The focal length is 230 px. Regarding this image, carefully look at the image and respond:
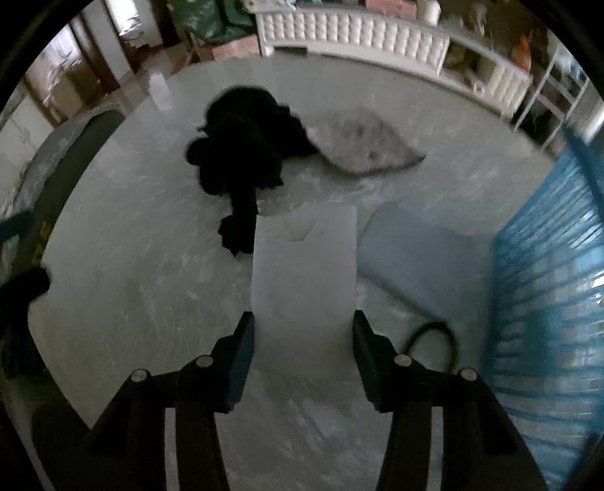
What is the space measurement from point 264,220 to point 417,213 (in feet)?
0.335

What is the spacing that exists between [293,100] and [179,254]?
0.183 meters

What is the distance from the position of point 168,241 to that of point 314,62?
295 millimetres

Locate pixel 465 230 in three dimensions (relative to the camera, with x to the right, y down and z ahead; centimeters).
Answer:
(11.7, -1.9, 13.7)

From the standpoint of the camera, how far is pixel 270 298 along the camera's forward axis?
11.3 centimetres

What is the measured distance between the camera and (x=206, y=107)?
0.669ft

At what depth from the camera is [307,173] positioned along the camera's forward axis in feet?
0.516

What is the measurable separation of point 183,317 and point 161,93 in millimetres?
349

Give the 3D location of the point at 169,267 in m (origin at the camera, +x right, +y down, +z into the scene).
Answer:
(-0.090, 0.007, 0.137)

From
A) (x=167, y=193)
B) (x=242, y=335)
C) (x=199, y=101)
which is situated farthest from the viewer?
(x=199, y=101)

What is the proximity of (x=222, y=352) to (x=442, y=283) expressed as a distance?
0.128 metres

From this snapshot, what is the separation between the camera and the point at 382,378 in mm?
66

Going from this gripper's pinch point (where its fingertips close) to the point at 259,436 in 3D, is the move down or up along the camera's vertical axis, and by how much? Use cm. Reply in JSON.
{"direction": "down", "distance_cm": 6.3}

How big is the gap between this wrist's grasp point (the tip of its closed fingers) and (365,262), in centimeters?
4.9

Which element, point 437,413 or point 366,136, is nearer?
point 437,413

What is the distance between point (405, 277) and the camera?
12.8cm

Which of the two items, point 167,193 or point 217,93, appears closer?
point 167,193

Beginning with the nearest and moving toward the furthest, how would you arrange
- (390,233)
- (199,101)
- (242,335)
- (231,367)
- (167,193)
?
(231,367)
(242,335)
(390,233)
(167,193)
(199,101)

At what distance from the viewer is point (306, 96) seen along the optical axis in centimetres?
19.8

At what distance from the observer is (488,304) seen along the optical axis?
118mm

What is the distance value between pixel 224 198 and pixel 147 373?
12.5cm

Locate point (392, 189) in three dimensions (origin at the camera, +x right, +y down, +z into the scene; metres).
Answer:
(0.063, -0.048, 0.150)

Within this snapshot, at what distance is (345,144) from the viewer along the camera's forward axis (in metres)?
0.167

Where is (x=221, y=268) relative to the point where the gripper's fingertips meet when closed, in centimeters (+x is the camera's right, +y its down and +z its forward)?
(-5.2, -3.0, 0.6)

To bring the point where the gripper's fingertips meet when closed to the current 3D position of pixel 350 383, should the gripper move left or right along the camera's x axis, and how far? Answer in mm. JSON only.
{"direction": "right", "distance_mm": 24}

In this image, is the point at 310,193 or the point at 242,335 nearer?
the point at 242,335

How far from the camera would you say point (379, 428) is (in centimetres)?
9.8
